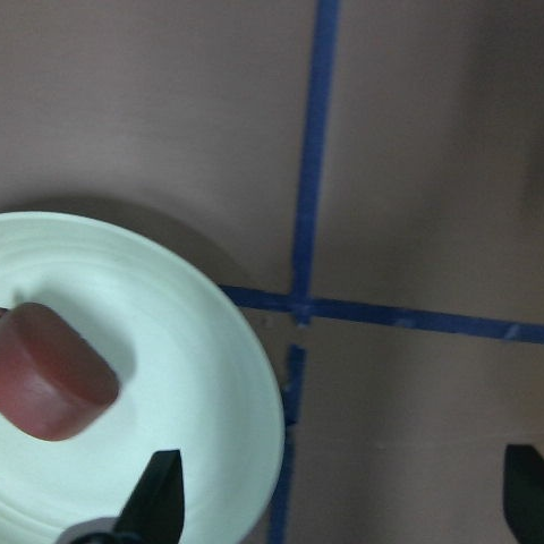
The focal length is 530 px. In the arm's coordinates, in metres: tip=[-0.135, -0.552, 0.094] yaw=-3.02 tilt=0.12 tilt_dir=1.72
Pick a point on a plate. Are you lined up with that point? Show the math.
Plate: pixel (198, 396)
Spot straight below the gripper: (324, 340)
Offset right in the picture ≈ -0.062 m
Offset up in the picture ≈ -0.025 m
Picture right, in the arm's axes = (cos(yaw), sin(yaw)) = (cos(-3.02), sin(-3.02)) = (-0.993, -0.121)
Picture up, in the arm's axes = (-sin(yaw), cos(yaw)) = (0.121, -0.993)
Move = offset right × picture right + offset up × picture up = -0.062 × (-0.993, -0.121) + (-0.025) × (0.121, -0.993) = (0.059, 0.032) m
Target = tip + move = (-0.135, -0.552) + (0.059, 0.032) = (-0.076, -0.520) m
Distance to move = √(0.059² + 0.032²) = 0.067 m
Lined up (within 0.02 m)? 0.067 ≥ 0.02, so no
